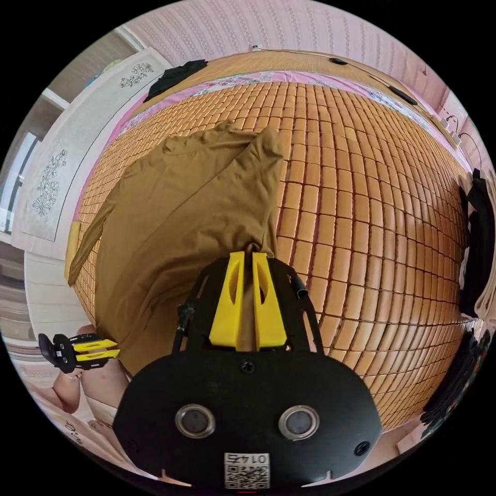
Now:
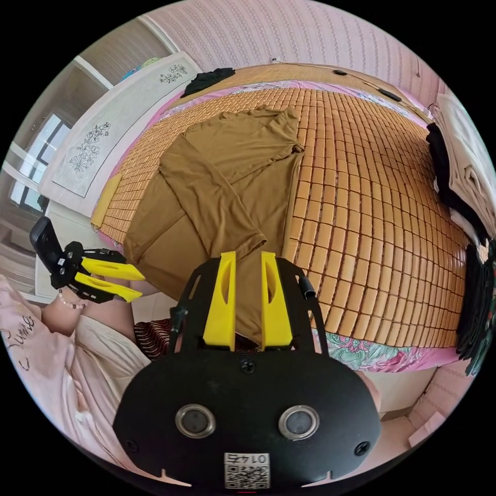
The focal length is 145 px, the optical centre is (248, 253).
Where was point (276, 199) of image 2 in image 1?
hidden
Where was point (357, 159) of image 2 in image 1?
[383, 272]
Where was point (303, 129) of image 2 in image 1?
[294, 187]
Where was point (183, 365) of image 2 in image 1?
on the gripper
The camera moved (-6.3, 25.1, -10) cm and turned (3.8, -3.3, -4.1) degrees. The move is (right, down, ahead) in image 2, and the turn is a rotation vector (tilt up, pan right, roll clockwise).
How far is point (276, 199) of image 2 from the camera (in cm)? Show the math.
Same point in image 1: hidden, so can't triangulate
Depth ≈ 24.9 cm
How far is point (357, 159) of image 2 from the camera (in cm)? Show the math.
Same point in image 1: (383, 272)
Lens distortion: too large to triangulate
Depth ≈ 22.3 cm
